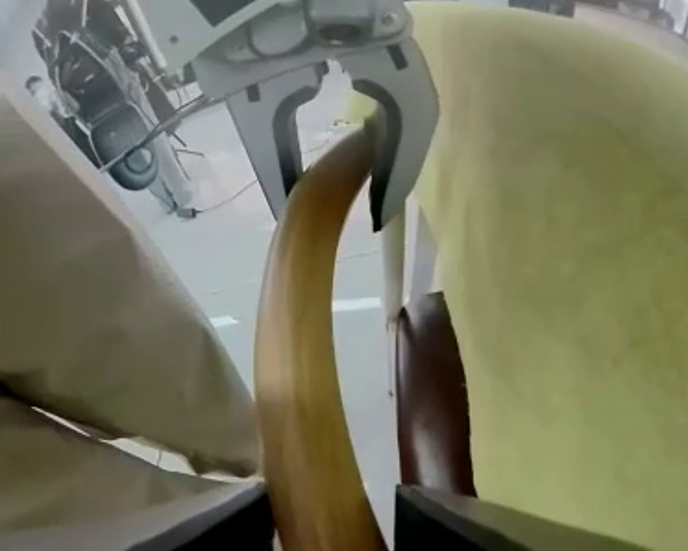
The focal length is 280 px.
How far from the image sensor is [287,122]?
165 mm

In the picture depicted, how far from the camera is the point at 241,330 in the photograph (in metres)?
0.98

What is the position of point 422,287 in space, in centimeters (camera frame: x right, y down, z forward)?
(17.6, 2.3, 62.3)

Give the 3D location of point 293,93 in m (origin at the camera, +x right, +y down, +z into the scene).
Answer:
(-0.026, -0.101, 0.148)

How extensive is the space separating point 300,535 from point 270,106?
0.651 ft

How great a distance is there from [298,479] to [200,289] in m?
1.25

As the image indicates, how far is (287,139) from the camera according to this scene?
16.9cm

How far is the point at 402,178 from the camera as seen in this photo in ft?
0.55

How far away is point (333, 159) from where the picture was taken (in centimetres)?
17.5

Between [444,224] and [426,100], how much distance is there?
13.2cm

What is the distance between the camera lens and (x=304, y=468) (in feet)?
0.25

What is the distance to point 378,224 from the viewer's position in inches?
7.47

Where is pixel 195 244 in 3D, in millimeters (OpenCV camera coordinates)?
(-763, -185, 1379)

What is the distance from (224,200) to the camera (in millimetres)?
1596

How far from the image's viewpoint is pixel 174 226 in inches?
61.04

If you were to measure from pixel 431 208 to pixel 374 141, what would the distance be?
126 millimetres
